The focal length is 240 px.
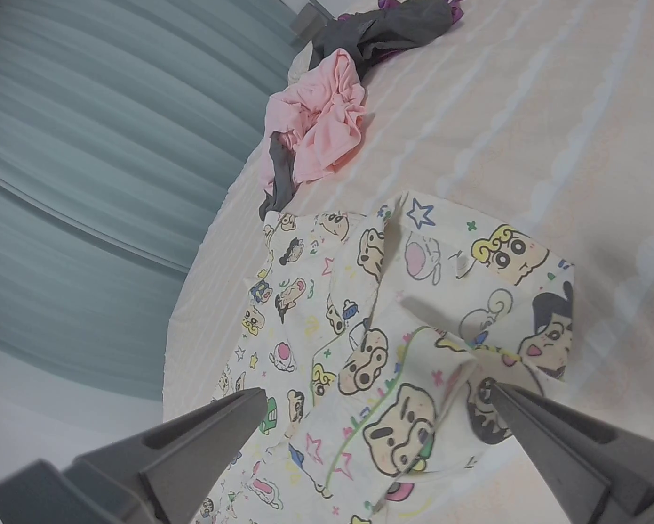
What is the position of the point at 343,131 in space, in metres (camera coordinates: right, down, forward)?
(0.018, -0.180, 0.315)

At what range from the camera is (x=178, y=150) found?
4.170 ft

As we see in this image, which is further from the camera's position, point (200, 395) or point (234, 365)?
point (200, 395)

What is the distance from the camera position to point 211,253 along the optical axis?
90.4 cm

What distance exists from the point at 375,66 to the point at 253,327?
1.809 ft

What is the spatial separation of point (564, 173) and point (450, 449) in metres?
0.187

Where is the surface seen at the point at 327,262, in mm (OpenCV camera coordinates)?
(1, 0, 272)

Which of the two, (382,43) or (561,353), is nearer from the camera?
(561,353)

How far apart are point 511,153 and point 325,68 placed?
0.401m

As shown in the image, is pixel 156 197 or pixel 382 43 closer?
pixel 382 43

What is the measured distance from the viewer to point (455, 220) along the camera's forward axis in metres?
0.160

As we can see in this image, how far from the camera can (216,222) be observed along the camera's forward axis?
112.0cm

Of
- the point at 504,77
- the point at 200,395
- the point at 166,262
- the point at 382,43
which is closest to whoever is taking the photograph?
the point at 504,77

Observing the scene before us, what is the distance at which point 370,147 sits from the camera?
0.307 m

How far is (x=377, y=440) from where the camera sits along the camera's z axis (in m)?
0.117

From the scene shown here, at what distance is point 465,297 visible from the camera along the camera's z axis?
0.474 feet

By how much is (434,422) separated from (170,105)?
1697 millimetres

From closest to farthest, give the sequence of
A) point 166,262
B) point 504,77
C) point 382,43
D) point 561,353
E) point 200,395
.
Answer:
point 561,353 < point 504,77 < point 382,43 < point 200,395 < point 166,262

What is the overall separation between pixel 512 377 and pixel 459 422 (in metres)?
0.035

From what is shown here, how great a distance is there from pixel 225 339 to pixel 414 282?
1.339ft

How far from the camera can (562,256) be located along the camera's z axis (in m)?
0.102

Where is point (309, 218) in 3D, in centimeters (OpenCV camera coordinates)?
(-2.4, -5.9, 33.7)

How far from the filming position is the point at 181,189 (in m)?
1.381
